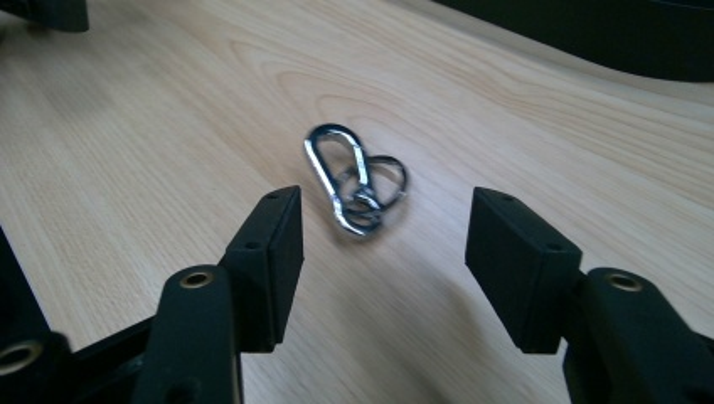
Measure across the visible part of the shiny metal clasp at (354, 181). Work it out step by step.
True span ≈ 4.1 cm
Endpoints: (304, 143), (388, 208)
Apparent span = √((388 - 304)² + (208 - 143)²) = 106 px
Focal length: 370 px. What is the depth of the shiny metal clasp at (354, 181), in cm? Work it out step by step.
Distance = focal length × true span / apparent span = 370 × 4.1 / 106 = 14.3 cm
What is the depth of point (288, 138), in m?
0.162
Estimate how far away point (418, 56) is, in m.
0.180
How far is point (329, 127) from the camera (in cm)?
14.6
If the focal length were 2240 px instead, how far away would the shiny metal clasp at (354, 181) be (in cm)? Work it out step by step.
Distance = focal length × true span / apparent span = 2240 × 4.1 / 106 = 86.6 cm
